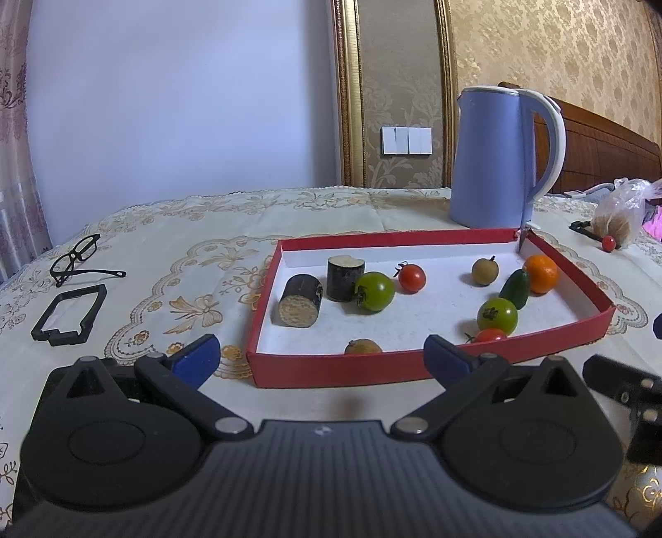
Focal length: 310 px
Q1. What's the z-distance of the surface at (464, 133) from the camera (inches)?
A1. The depth is 16.8 in.

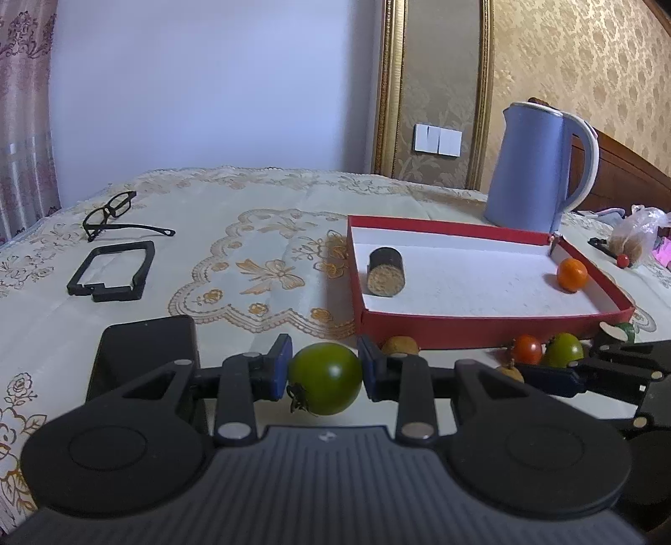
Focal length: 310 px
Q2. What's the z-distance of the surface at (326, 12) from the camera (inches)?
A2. The depth is 30.5 in.

